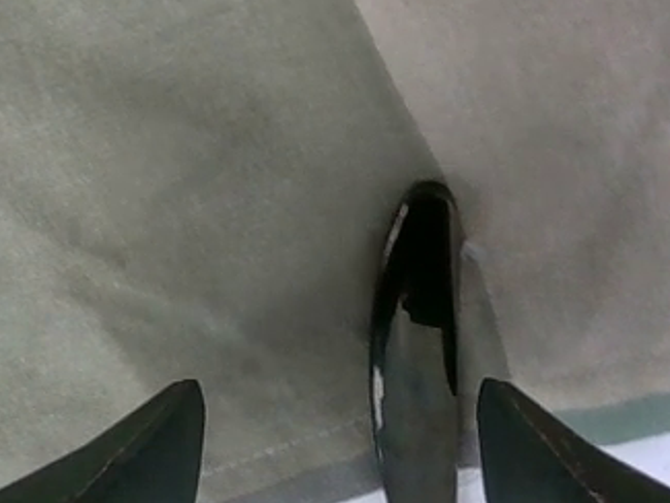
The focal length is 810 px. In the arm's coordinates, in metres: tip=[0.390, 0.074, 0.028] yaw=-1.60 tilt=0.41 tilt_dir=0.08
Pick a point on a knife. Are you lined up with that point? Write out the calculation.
Knife: pixel (413, 326)
Going straight down, the gripper lands at: (339, 374)
Error right in the image ≈ 0.014 m
Error up in the image ≈ 0.012 m
Image right, in the arm's axes = (cos(yaw), sin(yaw)) = (cos(-1.60), sin(-1.60)) = (-0.029, -1.000)
Image up, in the arm's axes = (-sin(yaw), cos(yaw)) = (1.000, -0.029)
Move = error right · image right + error up · image up = 0.014 · (-0.029, -1.000) + 0.012 · (1.000, -0.029) = (0.012, -0.014) m
Goal = tip + move = (0.390, 0.074) + (0.012, -0.014) = (0.402, 0.060) m
Length of the move = √(0.012² + (-0.014)²) = 0.018 m
Lined up (within 0.02 m)? 0.018 < 0.02, so yes
